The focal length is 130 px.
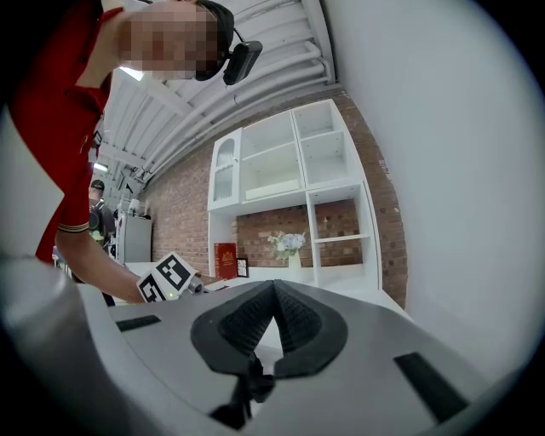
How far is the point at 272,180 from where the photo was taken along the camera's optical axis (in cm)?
100.5

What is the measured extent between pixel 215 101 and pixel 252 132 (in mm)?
779

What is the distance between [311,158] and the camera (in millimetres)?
875

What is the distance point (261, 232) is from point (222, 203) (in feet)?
1.303

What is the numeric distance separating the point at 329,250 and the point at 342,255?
0.306ft

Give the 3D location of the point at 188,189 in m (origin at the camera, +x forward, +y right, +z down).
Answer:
(1.629, -1.219, -0.371)

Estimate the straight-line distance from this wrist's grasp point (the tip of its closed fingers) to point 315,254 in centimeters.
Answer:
52.6

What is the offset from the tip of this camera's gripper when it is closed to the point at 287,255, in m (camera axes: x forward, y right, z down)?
(0.585, 0.082, 0.166)

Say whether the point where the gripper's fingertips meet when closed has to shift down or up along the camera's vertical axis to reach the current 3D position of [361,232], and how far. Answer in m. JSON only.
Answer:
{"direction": "down", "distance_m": 0.047}

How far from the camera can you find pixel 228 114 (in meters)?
1.355

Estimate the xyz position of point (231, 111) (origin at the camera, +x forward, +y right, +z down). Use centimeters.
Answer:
(130.8, -53.4, -130.5)

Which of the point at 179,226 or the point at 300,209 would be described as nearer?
the point at 300,209

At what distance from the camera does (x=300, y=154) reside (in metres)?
0.692

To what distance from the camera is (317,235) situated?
69.5 cm

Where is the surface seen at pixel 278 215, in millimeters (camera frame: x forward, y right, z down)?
(1024, 33, -3)

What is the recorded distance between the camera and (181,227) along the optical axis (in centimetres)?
154.9

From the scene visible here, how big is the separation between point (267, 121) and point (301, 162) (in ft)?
1.650

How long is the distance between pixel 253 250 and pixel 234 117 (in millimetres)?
1646

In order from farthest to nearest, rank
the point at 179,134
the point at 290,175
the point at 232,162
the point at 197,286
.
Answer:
the point at 179,134
the point at 290,175
the point at 232,162
the point at 197,286

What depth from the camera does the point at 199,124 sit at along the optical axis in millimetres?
1372

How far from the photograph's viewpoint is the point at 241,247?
1111mm

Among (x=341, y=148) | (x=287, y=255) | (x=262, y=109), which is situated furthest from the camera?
(x=262, y=109)

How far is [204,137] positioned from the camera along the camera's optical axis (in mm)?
1658

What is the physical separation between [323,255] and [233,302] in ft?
2.896

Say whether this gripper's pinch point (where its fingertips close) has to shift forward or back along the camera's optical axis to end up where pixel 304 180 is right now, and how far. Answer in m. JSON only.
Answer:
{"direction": "forward", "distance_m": 0.551}

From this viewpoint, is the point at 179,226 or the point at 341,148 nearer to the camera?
the point at 341,148
